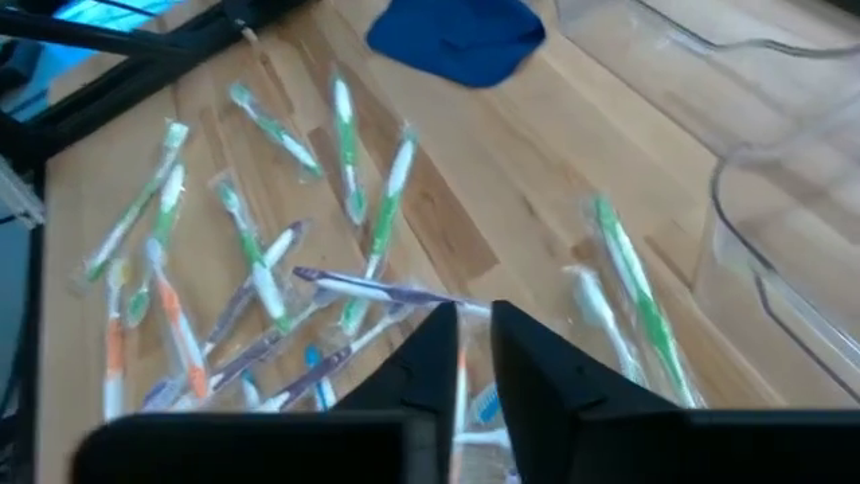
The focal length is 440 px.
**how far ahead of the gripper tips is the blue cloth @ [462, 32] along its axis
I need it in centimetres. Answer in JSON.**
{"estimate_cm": 37.4}

